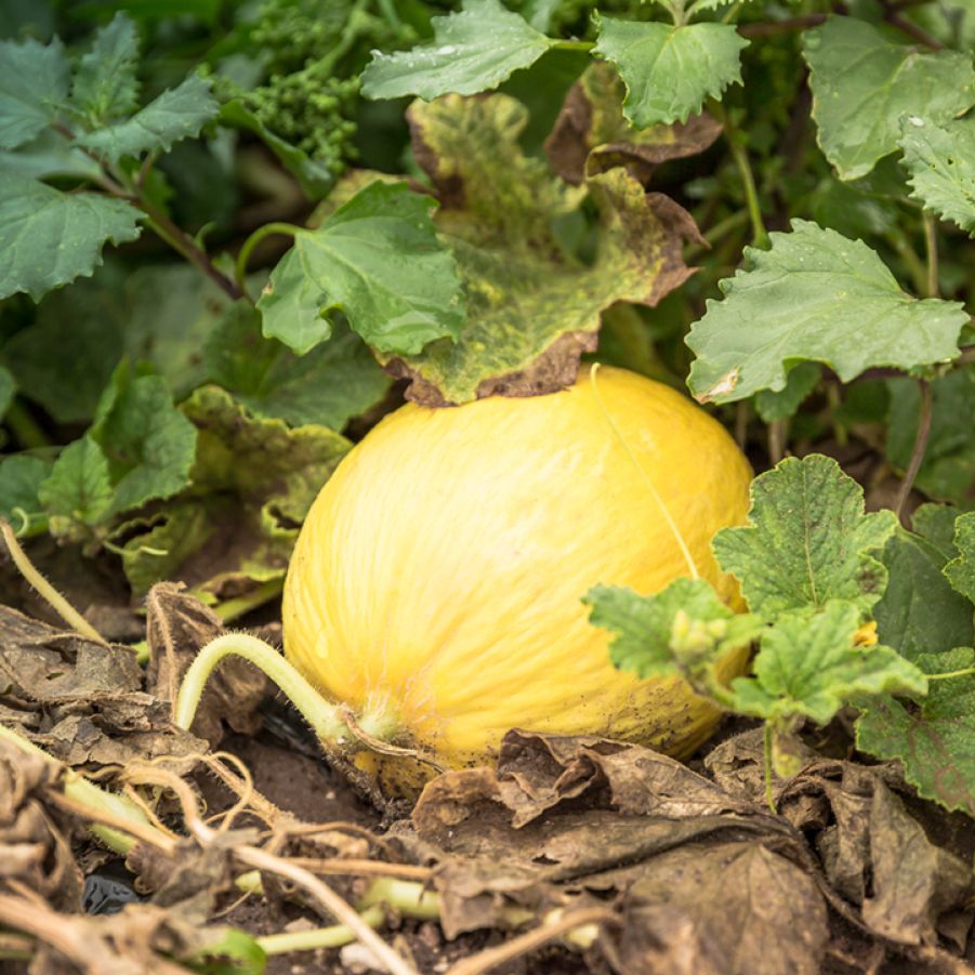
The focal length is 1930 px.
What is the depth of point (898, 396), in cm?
91.8
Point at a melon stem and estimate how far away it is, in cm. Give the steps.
Location: (275, 672)
Opposite edges: (190, 664), (341, 709)
Size in the image = sqrt((341 - 190)^2 + (709 - 664)^2) = 158 px
True size: about 6.0 cm
Distance from the camera = focal length * true size / size in the image = 1930 * 6.0 / 158 = 73.3 cm
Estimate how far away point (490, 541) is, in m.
0.74
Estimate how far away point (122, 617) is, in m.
0.86
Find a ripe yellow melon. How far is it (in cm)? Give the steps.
Location: (506, 567)
Opposite edges: (311, 681), (733, 442)
Size in the image = sqrt((733 - 311)^2 + (681 - 442)^2) = 485 px
True size: about 18.7 cm
Distance from the camera = focal length * true size / size in the image = 1930 * 18.7 / 485 = 74.4 cm
